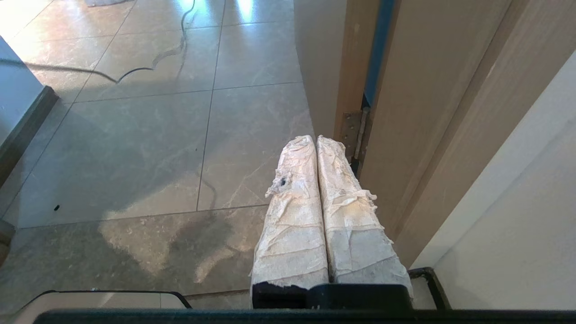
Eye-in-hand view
1. Guess how far point (110,165) is from the lens.
a. 48.4 cm
b. 100.6 cm
b
2. Is point (22,160) less than 50 cm away from where the picture was taken?
a. Yes
b. No
b
3. Depth estimate for point (74,122), please.
a. 167.2 cm
b. 116.3 cm
b
4. How far back from the lens is point (144,160)?
a. 101.6 cm
b. 149.2 cm
a
5. How far does point (272,159) lie from the point of view of this shot?
a. 60.5 cm
b. 36.6 cm
c. 165.4 cm
d. 100.1 cm
d
6. please estimate depth for point (249,213)
a. 60.2 cm
b. 86.4 cm
c. 124.1 cm
d. 41.9 cm
b
7. Camera distance of point (425,87)?
a. 25.0 cm
b. 37.7 cm
c. 11.0 cm
d. 16.6 cm
b
8. How far would I have to move to get from point (144,160) to point (272,159) in a straight line?
a. 11.9 cm
b. 23.2 cm
c. 45.2 cm
d. 87.9 cm
c
